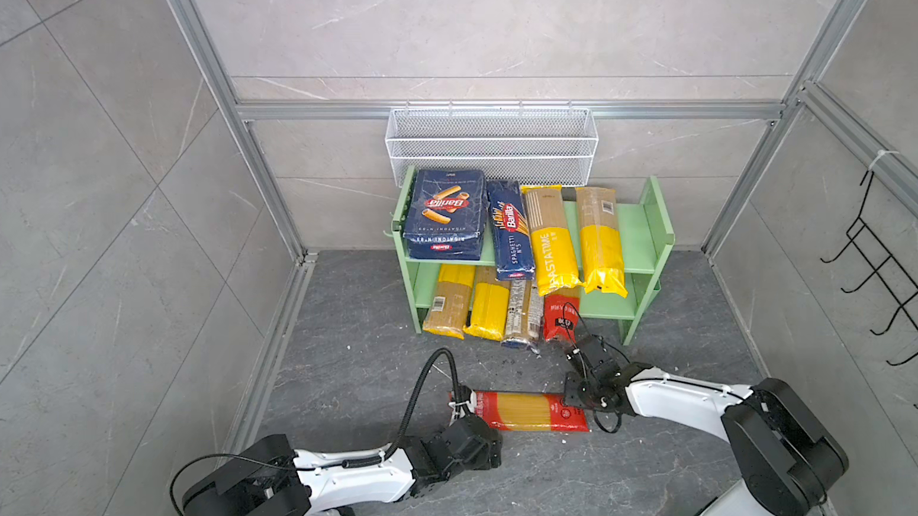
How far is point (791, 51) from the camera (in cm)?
85.9
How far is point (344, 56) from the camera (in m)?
0.86
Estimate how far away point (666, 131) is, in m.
0.99
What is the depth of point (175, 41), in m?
0.79
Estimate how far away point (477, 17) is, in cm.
80.7
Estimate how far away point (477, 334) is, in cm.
88.6
